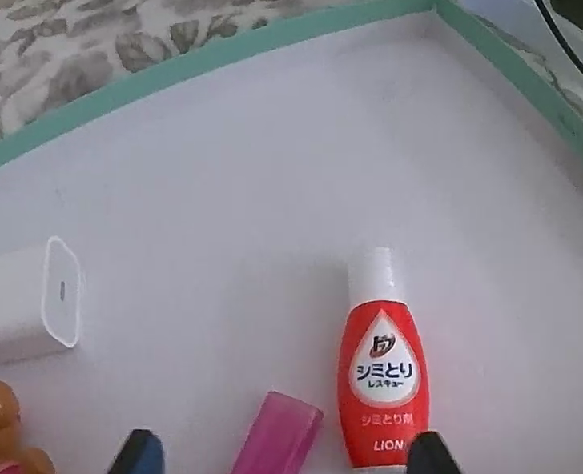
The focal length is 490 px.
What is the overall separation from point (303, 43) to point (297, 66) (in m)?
0.012

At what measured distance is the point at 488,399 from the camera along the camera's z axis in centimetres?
15.1

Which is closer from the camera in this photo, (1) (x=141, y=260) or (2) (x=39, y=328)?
(2) (x=39, y=328)

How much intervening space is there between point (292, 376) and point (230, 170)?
9.7cm

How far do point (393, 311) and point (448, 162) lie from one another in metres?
0.087

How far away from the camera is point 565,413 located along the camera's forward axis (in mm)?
144

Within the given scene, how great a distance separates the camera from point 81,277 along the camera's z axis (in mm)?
193

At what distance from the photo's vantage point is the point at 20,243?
0.208 m

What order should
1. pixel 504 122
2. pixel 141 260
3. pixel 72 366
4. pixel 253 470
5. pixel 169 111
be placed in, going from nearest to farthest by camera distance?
pixel 253 470, pixel 72 366, pixel 141 260, pixel 504 122, pixel 169 111

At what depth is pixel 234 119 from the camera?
232 mm

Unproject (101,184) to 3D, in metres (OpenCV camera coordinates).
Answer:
(-0.089, -0.027, 0.221)

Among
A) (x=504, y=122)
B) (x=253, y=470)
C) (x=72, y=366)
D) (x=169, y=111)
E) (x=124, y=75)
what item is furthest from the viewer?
(x=124, y=75)

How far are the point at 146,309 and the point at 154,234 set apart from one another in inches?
1.34

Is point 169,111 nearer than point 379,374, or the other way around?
point 379,374

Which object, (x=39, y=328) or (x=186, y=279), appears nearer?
(x=39, y=328)

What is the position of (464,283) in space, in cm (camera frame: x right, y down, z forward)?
(6.4, 1.6, 17.5)

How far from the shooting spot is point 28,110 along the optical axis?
0.263 metres

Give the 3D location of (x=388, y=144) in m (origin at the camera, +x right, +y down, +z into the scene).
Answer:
(0.043, -0.042, 0.215)

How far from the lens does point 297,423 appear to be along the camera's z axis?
0.476 feet

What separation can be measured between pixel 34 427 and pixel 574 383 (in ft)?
0.663

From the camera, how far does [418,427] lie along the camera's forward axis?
0.433ft

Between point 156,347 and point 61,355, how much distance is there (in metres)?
0.042

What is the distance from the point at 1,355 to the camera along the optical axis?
0.539 feet
